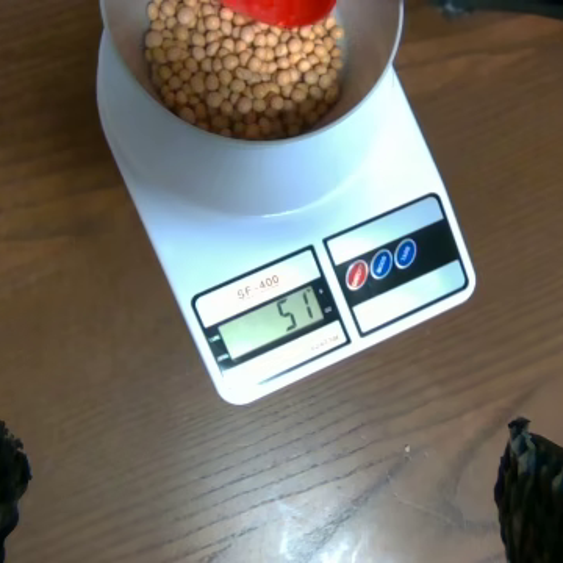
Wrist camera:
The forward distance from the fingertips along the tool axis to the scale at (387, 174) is 7.6 inches.
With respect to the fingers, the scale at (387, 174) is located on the right.
